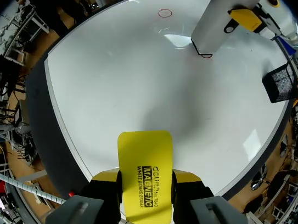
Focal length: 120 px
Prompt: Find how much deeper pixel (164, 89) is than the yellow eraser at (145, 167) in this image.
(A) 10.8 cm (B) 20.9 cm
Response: A

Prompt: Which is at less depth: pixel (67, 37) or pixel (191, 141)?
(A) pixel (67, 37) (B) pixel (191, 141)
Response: B

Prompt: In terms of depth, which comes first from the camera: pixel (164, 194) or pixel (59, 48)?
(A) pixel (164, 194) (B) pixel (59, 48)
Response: A

